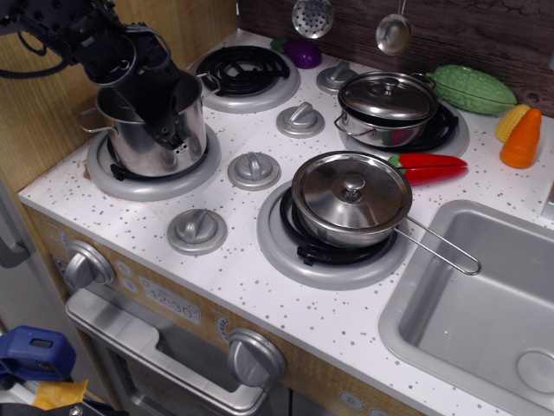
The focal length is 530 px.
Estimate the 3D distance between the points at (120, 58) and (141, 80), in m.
0.027
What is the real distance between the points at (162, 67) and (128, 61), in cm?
3.0
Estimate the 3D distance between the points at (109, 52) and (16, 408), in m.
0.222
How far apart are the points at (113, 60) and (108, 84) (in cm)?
1.7
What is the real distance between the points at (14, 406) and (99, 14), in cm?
23.6
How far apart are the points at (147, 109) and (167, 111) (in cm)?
1.7
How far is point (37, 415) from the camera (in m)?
0.255
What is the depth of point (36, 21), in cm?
28.4
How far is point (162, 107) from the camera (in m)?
0.400
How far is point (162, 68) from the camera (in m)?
0.388
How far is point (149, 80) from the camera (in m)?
0.389
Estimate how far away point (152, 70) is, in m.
0.384
